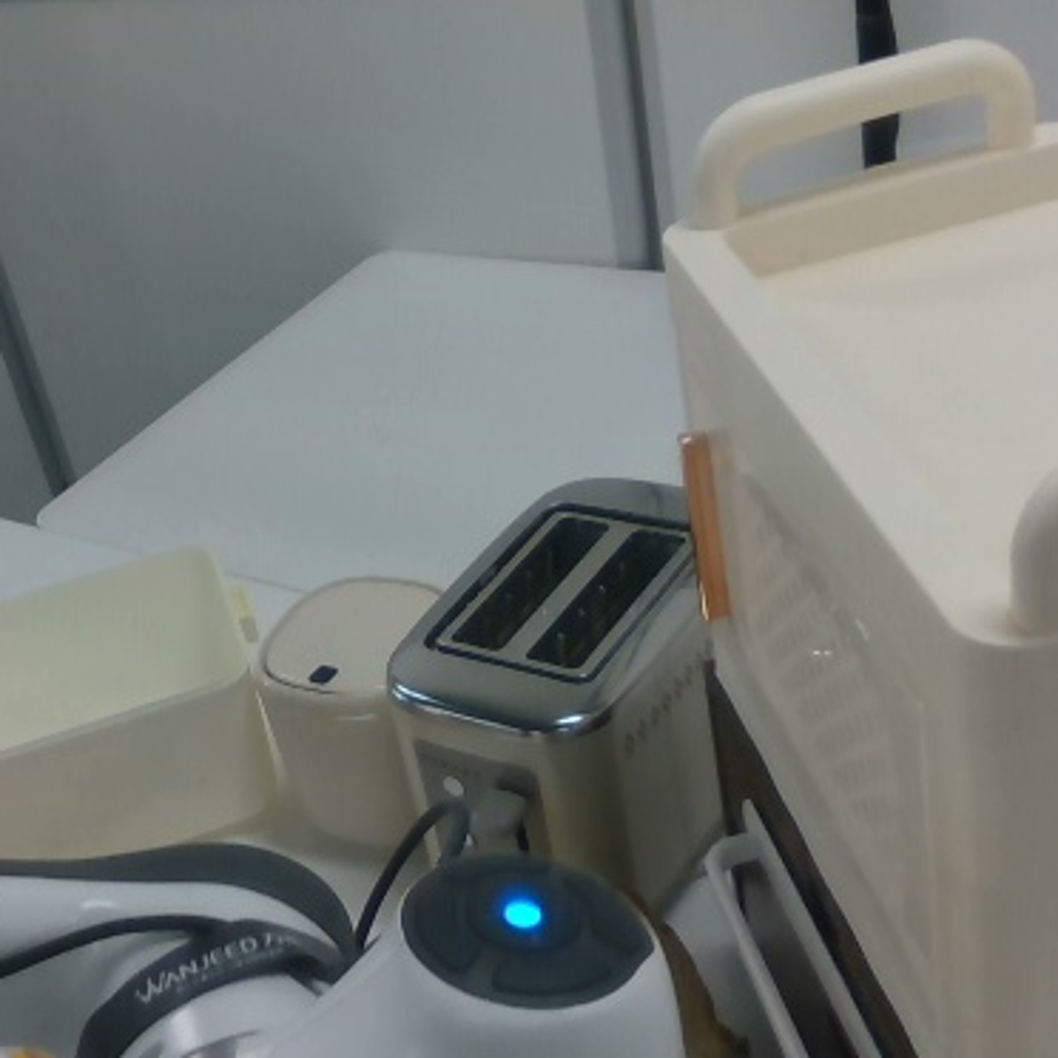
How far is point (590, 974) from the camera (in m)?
0.468
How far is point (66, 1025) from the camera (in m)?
0.556
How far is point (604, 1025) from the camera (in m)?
0.463
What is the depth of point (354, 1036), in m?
0.475
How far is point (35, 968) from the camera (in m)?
0.547
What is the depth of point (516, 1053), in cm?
45.9
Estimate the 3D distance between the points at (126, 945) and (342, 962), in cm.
7.0
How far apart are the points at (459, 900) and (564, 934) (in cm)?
3.2
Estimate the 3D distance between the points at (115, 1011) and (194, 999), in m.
0.031
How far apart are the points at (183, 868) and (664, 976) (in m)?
0.166
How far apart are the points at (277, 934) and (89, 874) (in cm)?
6.7
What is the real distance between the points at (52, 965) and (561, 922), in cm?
16.8
